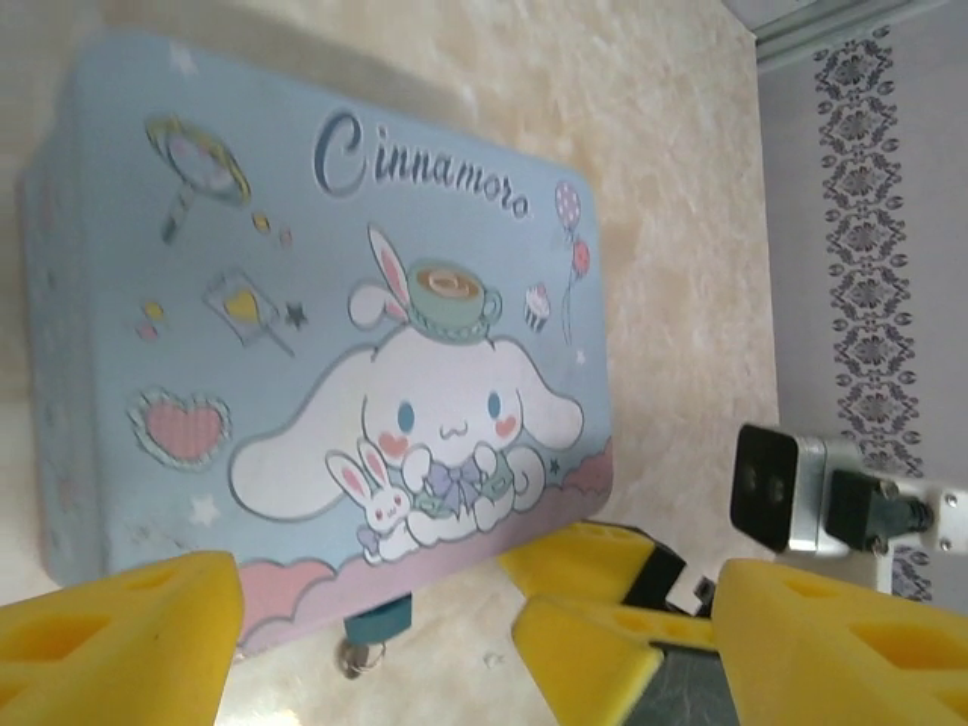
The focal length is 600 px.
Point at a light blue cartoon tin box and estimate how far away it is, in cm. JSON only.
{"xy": [318, 316], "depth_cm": 14.0}
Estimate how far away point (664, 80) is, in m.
0.456
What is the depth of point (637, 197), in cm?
41.4
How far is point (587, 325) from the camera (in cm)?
22.2
